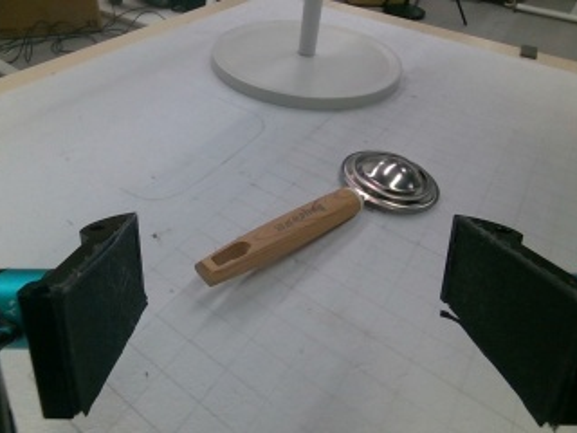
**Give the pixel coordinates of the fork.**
No fork in view.

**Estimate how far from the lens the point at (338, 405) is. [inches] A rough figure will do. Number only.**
7

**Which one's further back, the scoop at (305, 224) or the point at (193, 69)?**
point at (193, 69)

